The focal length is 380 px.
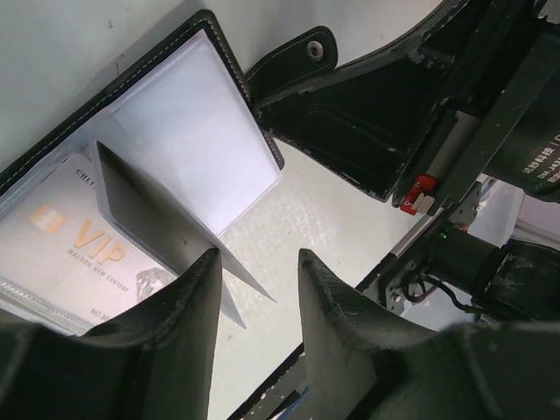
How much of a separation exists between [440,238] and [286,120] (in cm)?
32.0

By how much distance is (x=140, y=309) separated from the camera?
0.280 ft

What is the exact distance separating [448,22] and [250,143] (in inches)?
4.05

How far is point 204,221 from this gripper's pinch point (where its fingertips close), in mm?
60

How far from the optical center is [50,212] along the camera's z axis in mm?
150

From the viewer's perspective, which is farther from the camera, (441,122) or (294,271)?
(294,271)

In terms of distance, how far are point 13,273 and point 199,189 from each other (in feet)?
0.29

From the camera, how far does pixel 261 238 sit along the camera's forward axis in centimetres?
25.4

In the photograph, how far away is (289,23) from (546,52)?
12.0 cm

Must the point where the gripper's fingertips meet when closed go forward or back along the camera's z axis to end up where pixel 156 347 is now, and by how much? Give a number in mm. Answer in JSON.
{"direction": "back", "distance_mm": 93}

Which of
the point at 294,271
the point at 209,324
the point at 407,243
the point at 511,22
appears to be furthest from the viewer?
the point at 407,243

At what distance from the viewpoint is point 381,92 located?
0.16 meters

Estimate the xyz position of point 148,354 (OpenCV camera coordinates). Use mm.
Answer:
(-19, 21, 52)

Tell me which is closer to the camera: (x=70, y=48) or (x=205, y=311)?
(x=205, y=311)

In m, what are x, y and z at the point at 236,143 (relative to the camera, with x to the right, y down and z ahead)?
(-0.023, -0.034, 0.193)

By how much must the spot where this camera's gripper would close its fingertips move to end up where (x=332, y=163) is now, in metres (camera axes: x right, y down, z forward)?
(0.034, -0.041, 0.034)

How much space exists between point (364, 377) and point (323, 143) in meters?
0.14

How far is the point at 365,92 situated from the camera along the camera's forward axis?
0.547 ft

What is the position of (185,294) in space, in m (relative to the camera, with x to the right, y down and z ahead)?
(-0.024, 0.022, 0.095)

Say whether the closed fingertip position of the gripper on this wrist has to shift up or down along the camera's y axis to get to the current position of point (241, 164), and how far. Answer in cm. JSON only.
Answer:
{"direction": "up", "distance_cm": 4.2}

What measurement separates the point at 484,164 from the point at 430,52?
48 millimetres

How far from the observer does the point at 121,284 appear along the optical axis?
185 millimetres

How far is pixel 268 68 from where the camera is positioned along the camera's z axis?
0.626 ft

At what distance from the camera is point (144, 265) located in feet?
0.62

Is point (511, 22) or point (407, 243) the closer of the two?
point (511, 22)

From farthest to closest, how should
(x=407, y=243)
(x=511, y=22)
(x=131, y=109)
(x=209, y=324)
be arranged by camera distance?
1. (x=407, y=243)
2. (x=131, y=109)
3. (x=511, y=22)
4. (x=209, y=324)

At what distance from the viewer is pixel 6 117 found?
0.13 m
